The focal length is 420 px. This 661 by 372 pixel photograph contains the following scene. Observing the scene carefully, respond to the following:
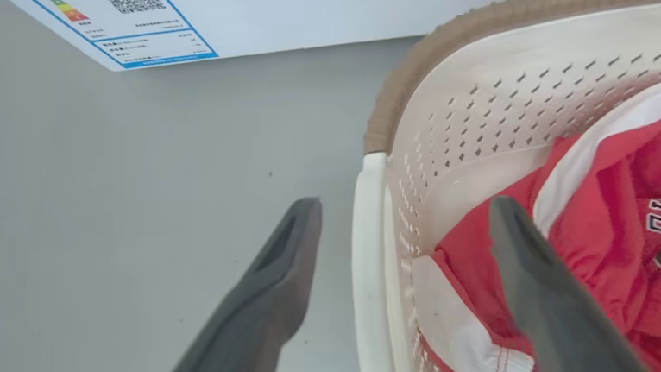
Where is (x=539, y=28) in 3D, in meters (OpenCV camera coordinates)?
(0.090, -0.068, 0.168)

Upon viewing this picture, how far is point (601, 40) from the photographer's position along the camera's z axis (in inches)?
6.96

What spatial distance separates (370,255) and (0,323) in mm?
339

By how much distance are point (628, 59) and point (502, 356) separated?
0.545 feet

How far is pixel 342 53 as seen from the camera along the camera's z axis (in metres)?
0.341

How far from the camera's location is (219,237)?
0.334 m

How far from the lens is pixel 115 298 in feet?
1.119

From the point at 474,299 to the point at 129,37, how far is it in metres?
0.280

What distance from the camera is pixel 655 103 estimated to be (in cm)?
19.5

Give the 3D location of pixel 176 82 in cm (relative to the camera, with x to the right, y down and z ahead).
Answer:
(-12.3, -8.5, 36.6)

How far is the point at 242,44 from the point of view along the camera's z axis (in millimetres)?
319

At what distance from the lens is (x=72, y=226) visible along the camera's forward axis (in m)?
0.360

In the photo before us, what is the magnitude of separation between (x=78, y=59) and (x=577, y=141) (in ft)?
1.309

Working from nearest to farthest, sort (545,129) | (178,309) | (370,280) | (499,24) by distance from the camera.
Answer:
(370,280) → (499,24) → (545,129) → (178,309)

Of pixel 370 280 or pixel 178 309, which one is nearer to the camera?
pixel 370 280

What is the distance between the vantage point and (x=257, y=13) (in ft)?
0.933

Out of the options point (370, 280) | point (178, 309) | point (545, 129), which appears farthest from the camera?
point (178, 309)

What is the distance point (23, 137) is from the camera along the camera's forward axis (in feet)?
1.266

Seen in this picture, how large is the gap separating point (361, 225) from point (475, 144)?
0.446 feet

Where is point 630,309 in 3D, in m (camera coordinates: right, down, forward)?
(0.150, 0.064, 0.195)

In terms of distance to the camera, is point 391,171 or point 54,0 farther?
point 54,0

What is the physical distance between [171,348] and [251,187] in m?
0.121

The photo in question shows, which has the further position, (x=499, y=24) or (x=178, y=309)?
(x=178, y=309)
